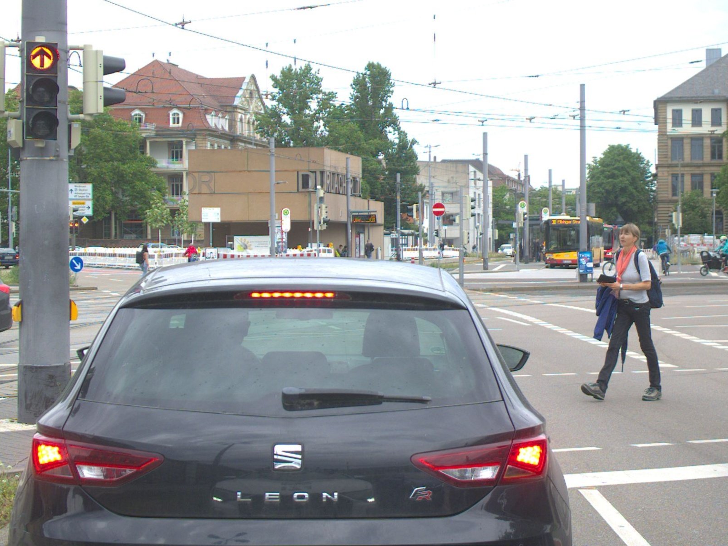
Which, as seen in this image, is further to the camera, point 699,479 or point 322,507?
point 699,479

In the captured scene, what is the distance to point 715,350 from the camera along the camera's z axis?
23.8m

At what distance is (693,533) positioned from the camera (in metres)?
8.40

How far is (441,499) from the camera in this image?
4.34 meters

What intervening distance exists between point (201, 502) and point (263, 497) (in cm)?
17

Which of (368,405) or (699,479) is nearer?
(368,405)

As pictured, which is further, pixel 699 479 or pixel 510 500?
pixel 699 479

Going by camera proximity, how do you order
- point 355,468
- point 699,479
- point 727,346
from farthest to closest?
point 727,346, point 699,479, point 355,468

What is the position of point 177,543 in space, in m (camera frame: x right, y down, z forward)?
(-0.51, 0.73, 4.25)

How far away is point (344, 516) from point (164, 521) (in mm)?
500

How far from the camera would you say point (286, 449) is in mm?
4303

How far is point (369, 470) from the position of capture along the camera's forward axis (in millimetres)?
4313

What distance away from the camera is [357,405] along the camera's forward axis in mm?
4380

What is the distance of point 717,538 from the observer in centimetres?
823

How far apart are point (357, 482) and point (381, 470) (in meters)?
0.07

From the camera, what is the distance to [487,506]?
14.5 feet

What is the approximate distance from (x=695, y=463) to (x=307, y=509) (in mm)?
7369

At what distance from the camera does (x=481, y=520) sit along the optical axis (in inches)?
172

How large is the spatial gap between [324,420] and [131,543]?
632 mm

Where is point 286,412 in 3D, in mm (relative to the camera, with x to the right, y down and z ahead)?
(-216, 384, 4341)

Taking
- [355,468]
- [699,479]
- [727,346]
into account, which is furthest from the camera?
[727,346]

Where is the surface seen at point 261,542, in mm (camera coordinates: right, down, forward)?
(-279, 732, 4272)

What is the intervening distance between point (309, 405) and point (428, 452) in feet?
1.18
